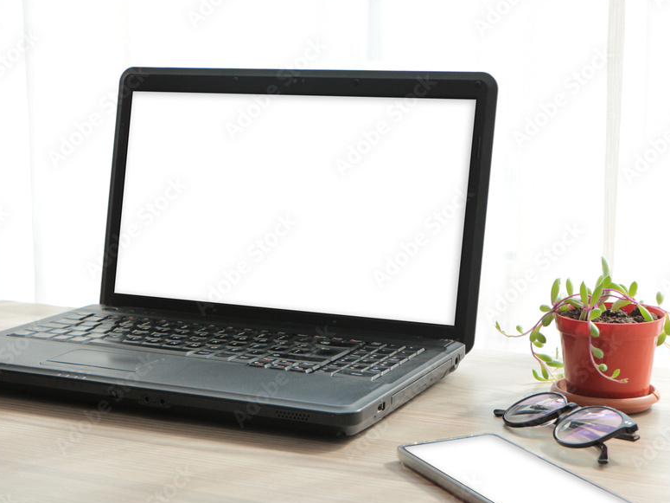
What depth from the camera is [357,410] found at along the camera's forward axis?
0.68 m

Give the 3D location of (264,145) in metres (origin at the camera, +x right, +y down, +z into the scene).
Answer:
(-0.09, -0.14, 1.02)

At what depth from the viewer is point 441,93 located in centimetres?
94

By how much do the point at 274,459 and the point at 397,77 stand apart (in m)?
0.50

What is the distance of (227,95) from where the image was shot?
1.04 meters

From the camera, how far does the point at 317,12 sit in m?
1.78

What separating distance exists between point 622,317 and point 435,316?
0.21m

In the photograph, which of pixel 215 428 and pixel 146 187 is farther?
pixel 146 187

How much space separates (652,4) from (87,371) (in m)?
1.30

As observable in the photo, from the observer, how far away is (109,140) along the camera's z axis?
2033 mm

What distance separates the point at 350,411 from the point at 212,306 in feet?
1.28

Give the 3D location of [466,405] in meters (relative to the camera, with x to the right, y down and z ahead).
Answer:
(0.14, 0.16, 0.81)

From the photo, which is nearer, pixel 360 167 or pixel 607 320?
pixel 607 320

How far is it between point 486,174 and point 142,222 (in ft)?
1.54

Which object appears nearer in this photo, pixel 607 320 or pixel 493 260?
pixel 607 320

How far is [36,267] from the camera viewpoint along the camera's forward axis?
6.90 feet

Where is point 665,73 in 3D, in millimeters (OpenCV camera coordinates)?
(649, -350, 1536)

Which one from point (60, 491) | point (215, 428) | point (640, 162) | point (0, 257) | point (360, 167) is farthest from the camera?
point (0, 257)

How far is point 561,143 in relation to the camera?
5.29ft

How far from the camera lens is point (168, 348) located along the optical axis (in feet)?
2.83

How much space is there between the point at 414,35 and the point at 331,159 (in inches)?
32.6

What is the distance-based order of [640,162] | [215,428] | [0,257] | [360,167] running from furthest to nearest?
[0,257] → [640,162] → [360,167] → [215,428]

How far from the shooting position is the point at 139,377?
30.3 inches
